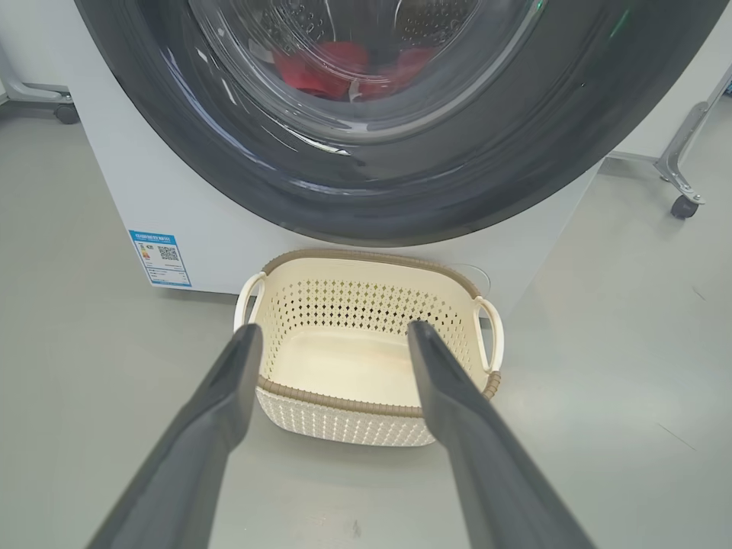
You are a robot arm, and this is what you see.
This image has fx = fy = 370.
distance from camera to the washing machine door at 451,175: 15.2 inches.
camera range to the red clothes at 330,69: 16.3 inches.
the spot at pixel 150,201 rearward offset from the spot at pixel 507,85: 4.3 inches.
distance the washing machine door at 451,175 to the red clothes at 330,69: 7.0 inches.
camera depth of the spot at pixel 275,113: 14.7 inches.
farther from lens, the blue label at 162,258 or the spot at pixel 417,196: The blue label at 162,258.
